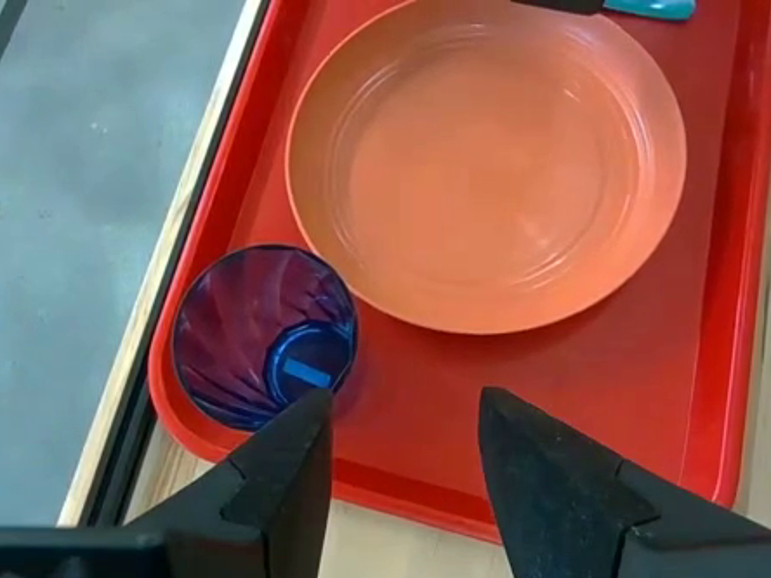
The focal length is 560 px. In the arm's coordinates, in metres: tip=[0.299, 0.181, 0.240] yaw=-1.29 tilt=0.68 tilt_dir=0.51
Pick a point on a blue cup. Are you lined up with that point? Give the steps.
Blue cup: pixel (266, 318)
Spot straight below the gripper: (456, 470)
Error right in the image ~ -0.107 m
Error up in the image ~ 0.088 m
Image right, in the arm's axes = (cos(yaw), sin(yaw)) = (cos(-1.29), sin(-1.29)) = (0.277, -0.961)
Image up, in the arm's axes = (-sin(yaw), cos(yaw)) = (0.961, 0.277)
Move = error right * image right + error up * image up = -0.107 * (0.277, -0.961) + 0.088 * (0.961, 0.277) = (0.055, 0.127) m
Goal = tip + move = (0.299, 0.181) + (0.055, 0.127) = (0.354, 0.308) m
Distance to move = sqrt(0.055**2 + 0.127**2) = 0.138 m
Lined up (within 0.02 m)? 0.138 >= 0.02, so no
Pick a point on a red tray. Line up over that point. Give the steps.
Red tray: pixel (632, 370)
Spot straight below the gripper: (456, 470)
Error right in the image ~ 0.111 m
Error up in the image ~ 0.059 m
Image right, in the arm's axes = (cos(yaw), sin(yaw)) = (cos(-1.29), sin(-1.29)) = (0.277, -0.961)
Image up, in the arm's axes = (-sin(yaw), cos(yaw)) = (0.961, 0.277)
Move = error right * image right + error up * image up = 0.111 * (0.277, -0.961) + 0.059 * (0.961, 0.277) = (0.087, -0.090) m
Goal = tip + move = (0.299, 0.181) + (0.087, -0.090) = (0.386, 0.091) m
Distance to move = sqrt(0.087**2 + (-0.090)**2) = 0.125 m
Lined up before moving (within 0.02 m)? 0.125 >= 0.02, so no
